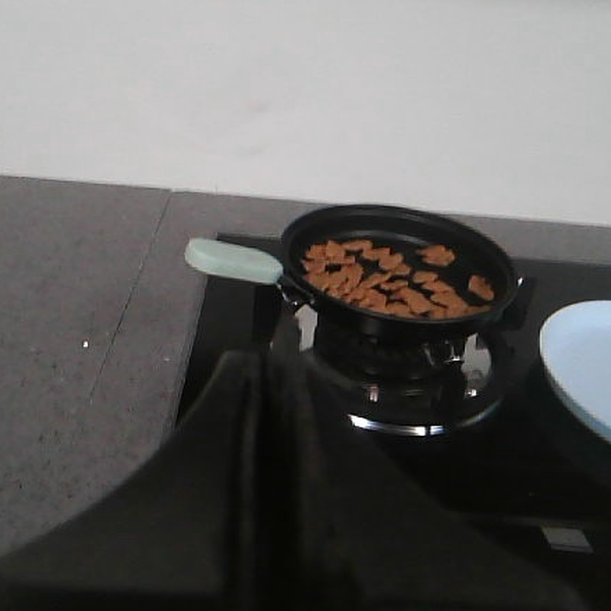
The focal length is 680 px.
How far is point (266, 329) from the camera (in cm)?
49.5
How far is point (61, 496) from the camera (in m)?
0.397
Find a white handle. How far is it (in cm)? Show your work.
Pixel: (212, 256)
Opposite edges: (185, 252), (282, 271)
Span in pixels = √((282 − 185)² + (271 − 252)²) = 99 px
Actual span ≈ 6.3 cm
Depth = focal length × actual span ÷ span in pixels = 680 × 6.3 ÷ 99 = 43.3 cm
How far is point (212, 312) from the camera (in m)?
0.560
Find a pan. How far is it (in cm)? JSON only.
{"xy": [404, 228], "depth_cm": 55.0}
